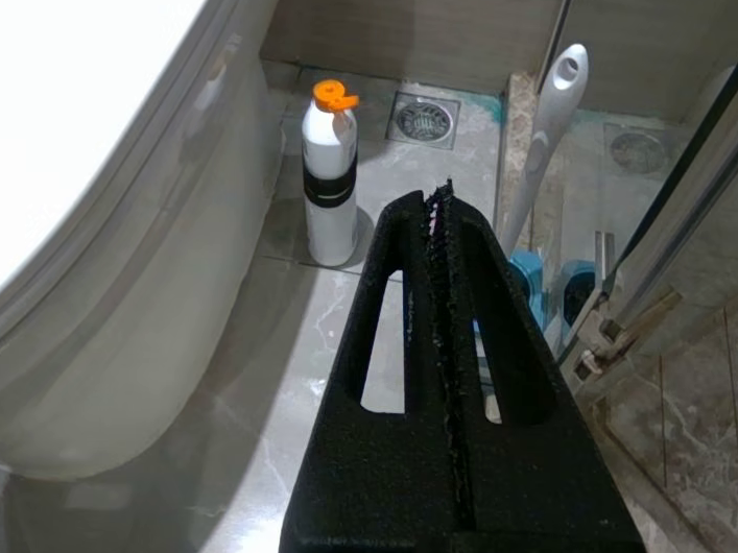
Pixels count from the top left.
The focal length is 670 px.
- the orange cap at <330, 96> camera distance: 60.2 centimetres
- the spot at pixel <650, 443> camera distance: 69.7 centimetres
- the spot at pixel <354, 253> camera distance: 81.5 centimetres
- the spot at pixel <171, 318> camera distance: 64.1 centimetres
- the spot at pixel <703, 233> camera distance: 33.9 centimetres
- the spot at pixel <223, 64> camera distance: 46.5 centimetres
